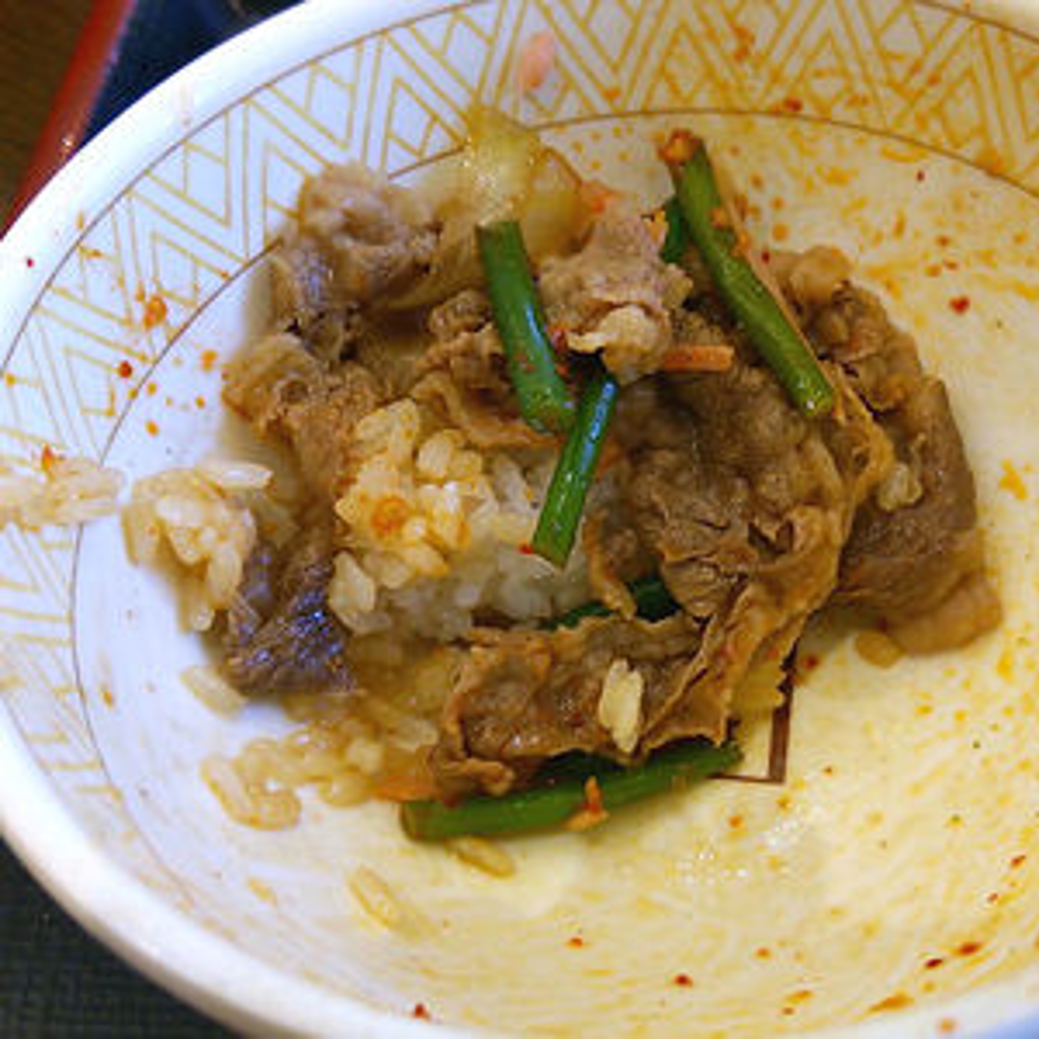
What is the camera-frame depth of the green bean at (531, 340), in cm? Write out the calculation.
Opposite edges: (491, 224), (555, 433)
True span across the line of sight: about 2.9 cm
Span in the image = sqrt((555 - 491)^2 + (433 - 224)^2) = 219 px
Focal length: about 1200 px
Distance = focal length * true span / span in the image = 1200 * 2.9 / 219 = 15.9 cm
